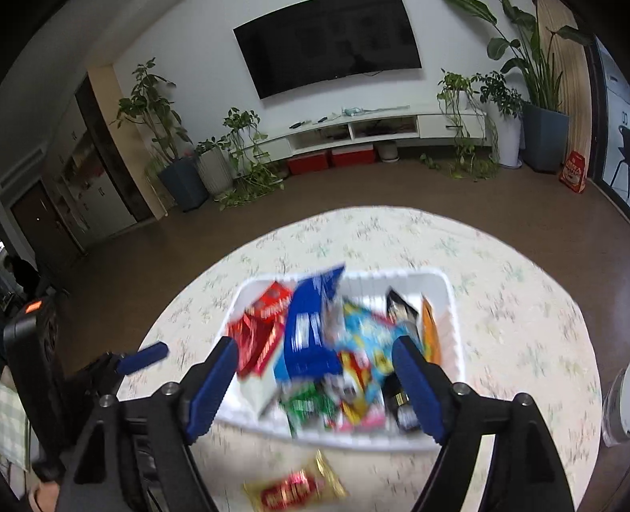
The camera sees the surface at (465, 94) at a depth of one hundred nineteen centimetres.
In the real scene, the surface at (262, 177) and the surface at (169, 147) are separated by one hundred four centimetres, point to point.
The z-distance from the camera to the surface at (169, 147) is one hundred eighty-seven centimetres.
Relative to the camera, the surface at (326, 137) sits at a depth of one hundred eighty-six centimetres.
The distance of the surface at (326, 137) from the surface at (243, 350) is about one hundred ninety-seven centimetres.
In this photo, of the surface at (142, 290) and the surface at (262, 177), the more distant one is the surface at (262, 177).
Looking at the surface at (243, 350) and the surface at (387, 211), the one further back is the surface at (387, 211).
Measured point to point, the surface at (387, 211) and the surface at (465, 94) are one hundred sixty centimetres apart.
